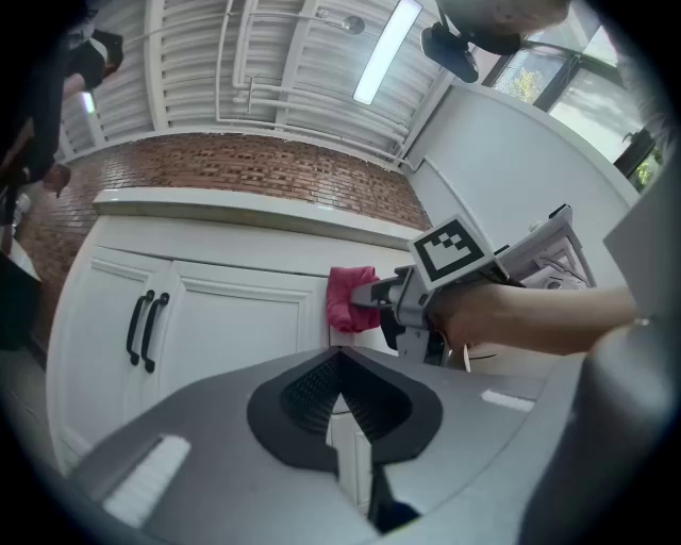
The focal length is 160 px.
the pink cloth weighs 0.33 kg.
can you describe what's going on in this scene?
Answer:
a hand is working a gripper that's holding a pinkish-red cloth against some white cabinetry with dark handles. behind it there's a brick wall, a white corrugated ceiling with pipes, and windows off to the right. parts of other people show up near the edges of the view.
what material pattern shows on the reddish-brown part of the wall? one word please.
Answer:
brick
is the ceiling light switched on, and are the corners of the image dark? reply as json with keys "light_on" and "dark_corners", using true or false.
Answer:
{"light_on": true, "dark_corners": true}
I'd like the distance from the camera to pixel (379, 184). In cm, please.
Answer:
~154.8 cm
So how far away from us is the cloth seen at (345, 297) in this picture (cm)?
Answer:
~24.2 cm
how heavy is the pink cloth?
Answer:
0.33 kg
